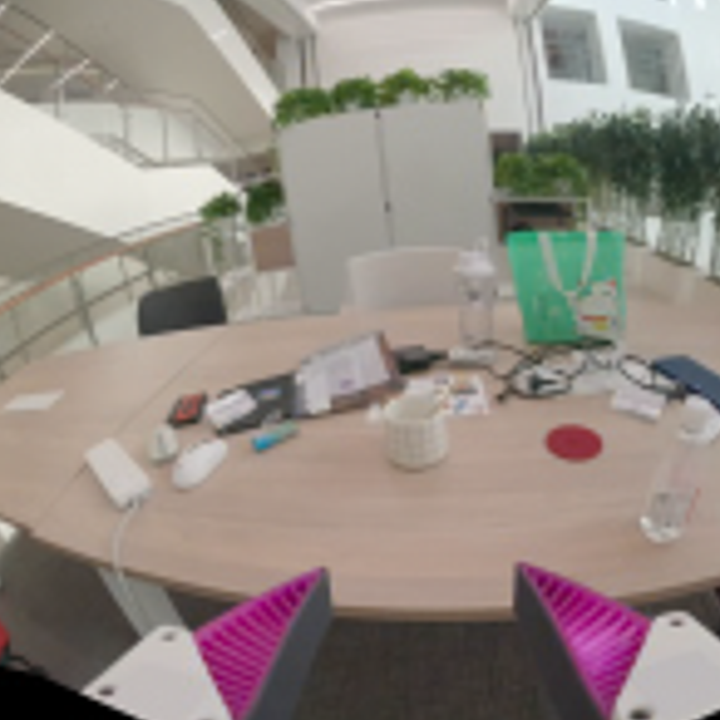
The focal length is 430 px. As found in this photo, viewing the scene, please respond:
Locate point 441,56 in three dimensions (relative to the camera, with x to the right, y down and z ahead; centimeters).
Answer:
(105.4, -490.3, 549.3)

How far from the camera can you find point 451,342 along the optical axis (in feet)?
3.284

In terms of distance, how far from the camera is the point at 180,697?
0.204 ft

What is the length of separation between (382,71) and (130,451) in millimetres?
7022

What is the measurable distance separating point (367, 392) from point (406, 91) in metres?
2.800

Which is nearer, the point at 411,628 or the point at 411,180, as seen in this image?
the point at 411,628

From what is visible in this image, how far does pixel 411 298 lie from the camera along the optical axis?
1.357m

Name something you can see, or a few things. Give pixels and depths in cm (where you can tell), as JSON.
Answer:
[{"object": "pale cup", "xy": [421, 426], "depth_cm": 56.1}, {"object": "long oval wooden table", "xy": [362, 515], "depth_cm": 51.5}, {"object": "dark blue notebook", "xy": [717, 392], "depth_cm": 59.3}, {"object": "clear glass", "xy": [663, 490]}, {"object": "dark chair", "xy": [184, 308], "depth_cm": 180.5}]

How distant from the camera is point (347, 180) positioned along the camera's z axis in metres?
2.955

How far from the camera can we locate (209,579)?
442 millimetres

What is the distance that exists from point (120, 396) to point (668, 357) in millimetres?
1334

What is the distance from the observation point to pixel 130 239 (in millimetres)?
4187

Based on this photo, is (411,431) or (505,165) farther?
(505,165)

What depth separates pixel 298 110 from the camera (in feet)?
9.276

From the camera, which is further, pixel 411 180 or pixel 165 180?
pixel 165 180

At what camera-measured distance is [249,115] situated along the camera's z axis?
216.54 inches

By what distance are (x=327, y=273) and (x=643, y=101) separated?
5381 millimetres

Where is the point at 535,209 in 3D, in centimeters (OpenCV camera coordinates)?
(140.3, -129.3, 323.1)
